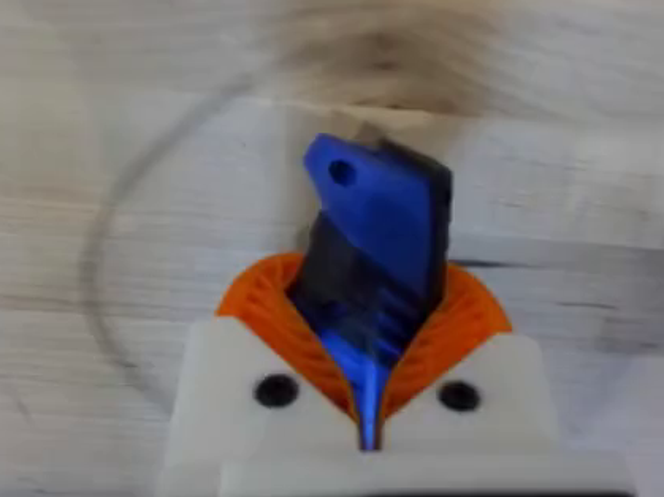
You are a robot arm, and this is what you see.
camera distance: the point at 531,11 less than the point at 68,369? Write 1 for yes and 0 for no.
1
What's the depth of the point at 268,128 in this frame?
22.6 cm
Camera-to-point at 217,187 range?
23.2 cm
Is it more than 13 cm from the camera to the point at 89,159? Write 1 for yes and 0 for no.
1
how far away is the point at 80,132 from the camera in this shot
22.9 cm
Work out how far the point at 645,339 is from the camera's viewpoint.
24.2 cm
